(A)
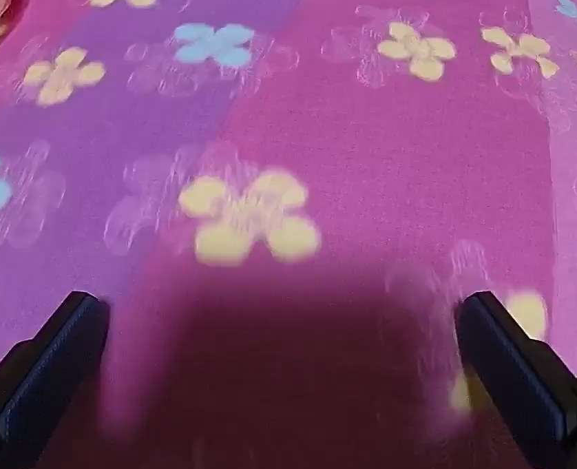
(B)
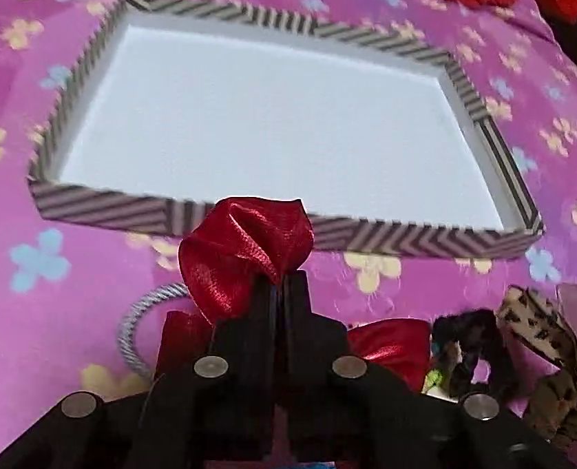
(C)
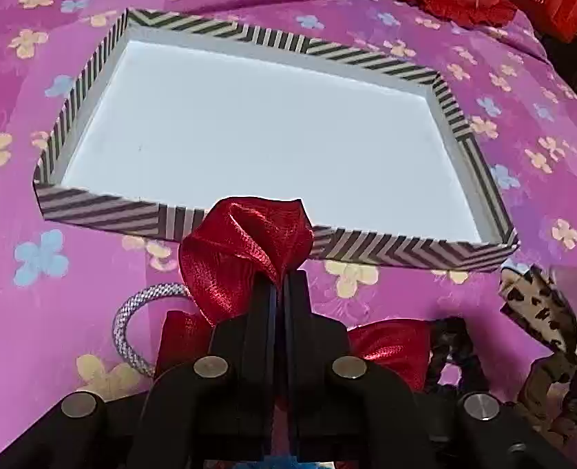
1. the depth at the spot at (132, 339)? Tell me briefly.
Approximately 21.2 centimeters.
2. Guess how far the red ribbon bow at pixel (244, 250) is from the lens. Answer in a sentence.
The depth is 11.7 centimeters.
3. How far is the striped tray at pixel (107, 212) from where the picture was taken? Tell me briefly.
Looks like 22.6 centimeters.
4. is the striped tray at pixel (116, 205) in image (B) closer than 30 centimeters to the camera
Yes.
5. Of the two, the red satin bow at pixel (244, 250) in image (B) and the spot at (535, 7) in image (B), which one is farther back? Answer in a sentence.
My answer is the spot at (535, 7) in image (B).
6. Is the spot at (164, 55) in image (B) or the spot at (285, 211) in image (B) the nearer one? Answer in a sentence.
It looks like the spot at (285, 211) in image (B) is nearer.
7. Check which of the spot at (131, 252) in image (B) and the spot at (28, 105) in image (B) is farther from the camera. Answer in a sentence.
My answer is the spot at (28, 105) in image (B).
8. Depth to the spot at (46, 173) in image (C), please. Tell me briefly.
Roughly 22.3 centimeters.
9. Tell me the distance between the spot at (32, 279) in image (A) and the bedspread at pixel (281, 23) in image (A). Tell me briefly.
Somewhere around 15.1 centimeters.
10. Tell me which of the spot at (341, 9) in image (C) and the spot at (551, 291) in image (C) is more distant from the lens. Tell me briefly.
Looks like the spot at (341, 9) in image (C).
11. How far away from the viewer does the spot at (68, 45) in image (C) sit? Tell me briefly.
Looks like 32.4 centimeters.
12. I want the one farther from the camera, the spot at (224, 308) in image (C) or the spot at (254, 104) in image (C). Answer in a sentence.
I think the spot at (254, 104) in image (C).
